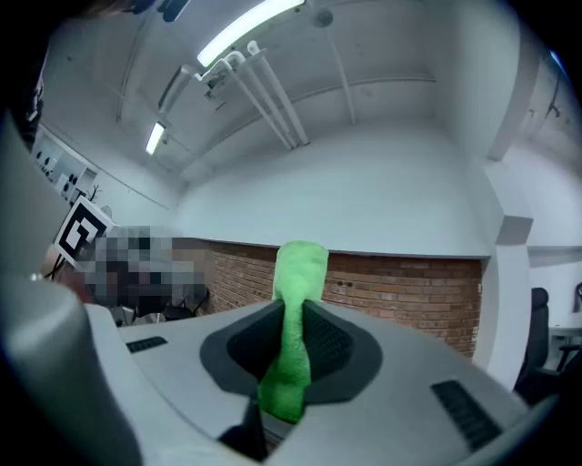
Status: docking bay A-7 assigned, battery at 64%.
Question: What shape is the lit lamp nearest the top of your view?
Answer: A long, straight bar

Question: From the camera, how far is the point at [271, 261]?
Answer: Estimated at 1.31 metres.

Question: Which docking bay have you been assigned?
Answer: A-7

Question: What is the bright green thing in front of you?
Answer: A green cloth

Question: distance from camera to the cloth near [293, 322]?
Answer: Around 0.10 metres.

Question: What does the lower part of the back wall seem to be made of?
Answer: It seems to be made of reddish-brown bricks.

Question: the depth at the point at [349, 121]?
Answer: Estimated at 1.38 metres.

